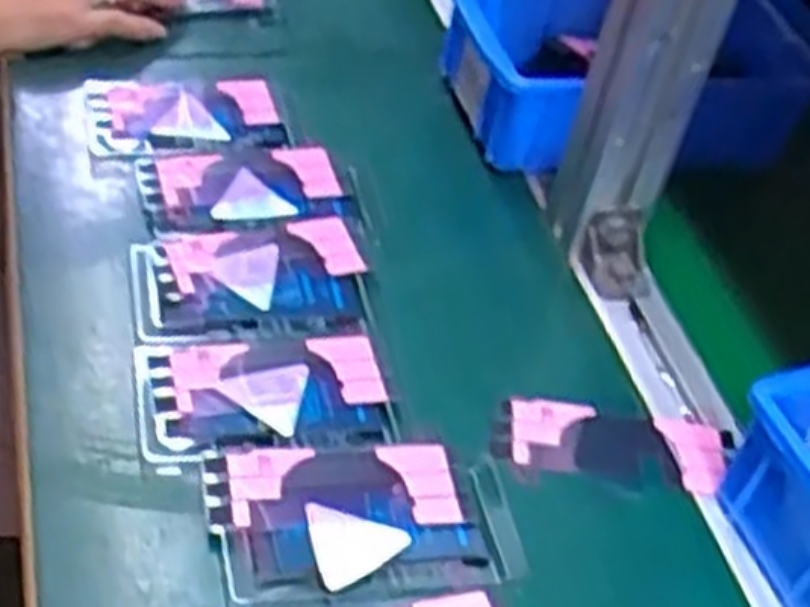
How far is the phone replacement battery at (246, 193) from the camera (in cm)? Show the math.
Edges: (138, 193), (347, 176)
Actual size ~ 11.7 cm
Apparent size = sqrt((347 - 138)**2 + (193 - 176)**2) = 210 px
Focal length ~ 1170 px
Depth = focal length * actual size / apparent size = 1170 * 11.7 / 210 = 65.2 cm
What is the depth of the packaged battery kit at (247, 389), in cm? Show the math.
Edges: (135, 409), (388, 387)
Actual size ~ 11.9 cm
Apparent size = sqrt((388 - 135)**2 + (409 - 387)**2) = 254 px
Depth = focal length * actual size / apparent size = 1170 * 11.9 / 254 = 54.8 cm
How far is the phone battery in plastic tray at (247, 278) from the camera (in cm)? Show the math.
Edges: (131, 287), (366, 266)
Actual size ~ 12.1 cm
Apparent size = sqrt((366 - 131)**2 + (287 - 266)**2) = 236 px
Depth = focal length * actual size / apparent size = 1170 * 12.1 / 236 = 60.0 cm
